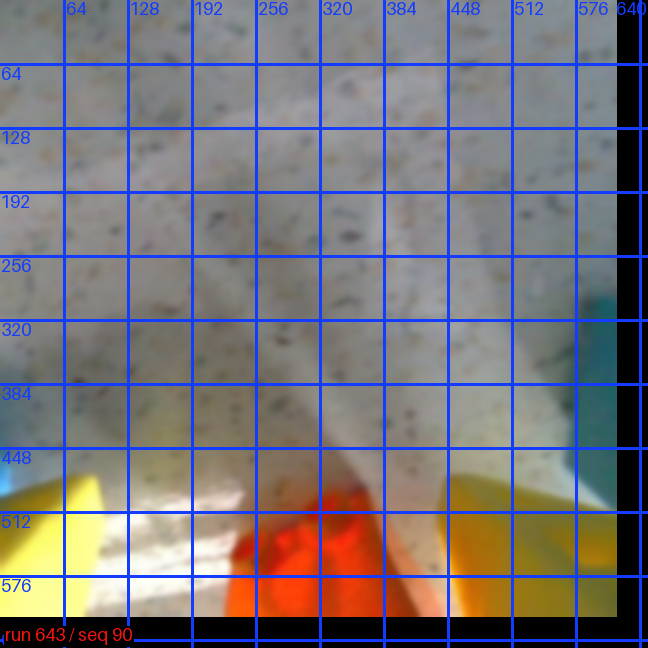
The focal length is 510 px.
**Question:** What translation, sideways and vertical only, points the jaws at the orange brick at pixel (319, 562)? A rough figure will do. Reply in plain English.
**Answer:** Correction is 0.01 m to the right and 0.01 m down.

